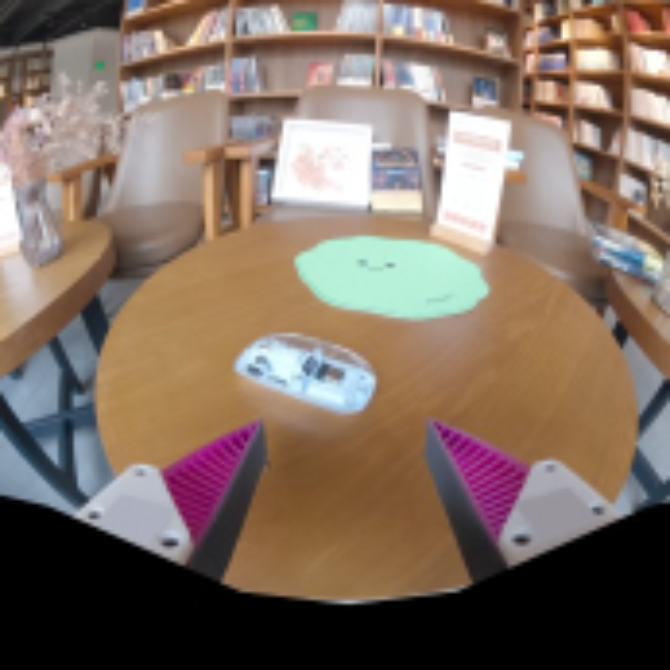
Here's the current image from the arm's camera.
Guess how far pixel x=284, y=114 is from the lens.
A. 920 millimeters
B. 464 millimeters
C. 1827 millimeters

C

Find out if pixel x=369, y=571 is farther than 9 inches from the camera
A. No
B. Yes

A

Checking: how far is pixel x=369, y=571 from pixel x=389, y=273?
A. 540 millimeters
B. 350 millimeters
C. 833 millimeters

B

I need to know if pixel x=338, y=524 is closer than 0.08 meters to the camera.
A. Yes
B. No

B

